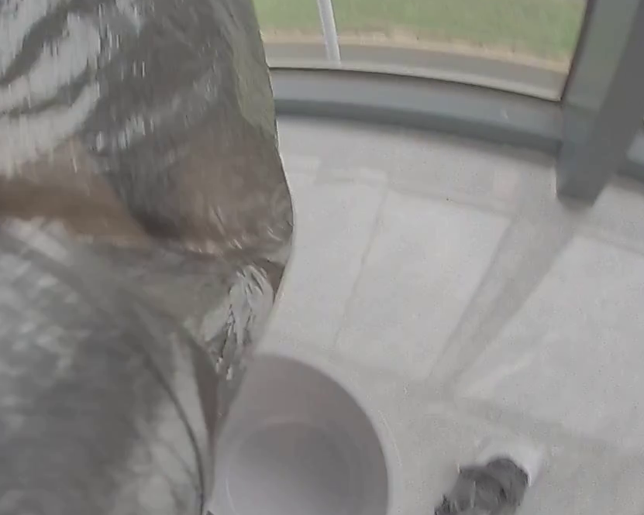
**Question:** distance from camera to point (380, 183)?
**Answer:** 69.0 cm.

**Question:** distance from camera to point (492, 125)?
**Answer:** 68.1 cm.

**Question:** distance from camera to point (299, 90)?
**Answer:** 76.0 cm.

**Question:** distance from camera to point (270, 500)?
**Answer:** 45.2 cm.

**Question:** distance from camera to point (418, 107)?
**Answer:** 70.7 cm.

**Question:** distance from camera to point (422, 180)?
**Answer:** 68.8 cm.

